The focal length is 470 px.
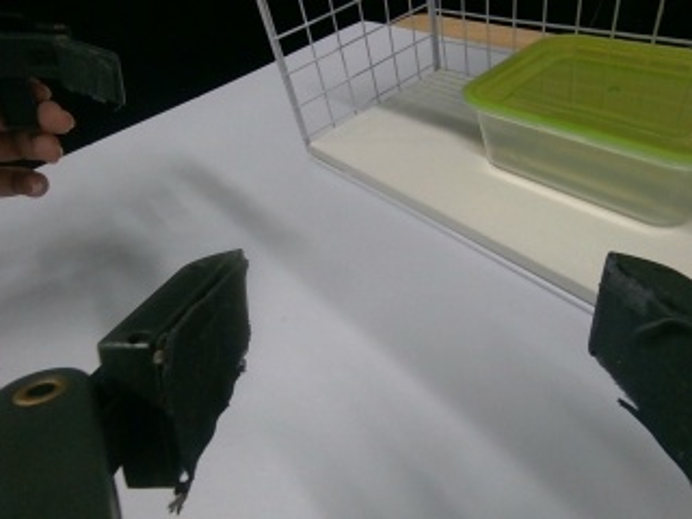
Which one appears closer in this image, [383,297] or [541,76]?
[383,297]

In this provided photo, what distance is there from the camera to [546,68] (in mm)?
303

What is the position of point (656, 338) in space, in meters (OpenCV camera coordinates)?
(0.050, 0.013, 0.072)

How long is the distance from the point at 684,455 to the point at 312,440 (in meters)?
0.166

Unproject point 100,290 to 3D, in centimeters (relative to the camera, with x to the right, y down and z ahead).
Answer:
(-16.4, 2.1, 32.4)

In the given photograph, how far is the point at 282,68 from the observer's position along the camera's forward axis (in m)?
0.343

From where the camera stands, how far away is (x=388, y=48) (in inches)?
20.55

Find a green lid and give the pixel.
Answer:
(630, 120)

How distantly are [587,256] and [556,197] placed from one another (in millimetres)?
51

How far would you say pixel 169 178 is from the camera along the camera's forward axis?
0.420 m

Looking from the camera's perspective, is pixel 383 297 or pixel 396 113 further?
pixel 396 113

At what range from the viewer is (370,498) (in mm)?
186

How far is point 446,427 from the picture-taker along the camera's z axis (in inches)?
7.89

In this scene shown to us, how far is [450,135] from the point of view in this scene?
1.132 ft

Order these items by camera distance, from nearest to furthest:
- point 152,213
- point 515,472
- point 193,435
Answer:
point 193,435 < point 515,472 < point 152,213

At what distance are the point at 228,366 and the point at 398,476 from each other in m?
0.136

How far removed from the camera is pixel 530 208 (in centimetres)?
26.7

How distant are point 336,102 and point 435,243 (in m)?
0.212
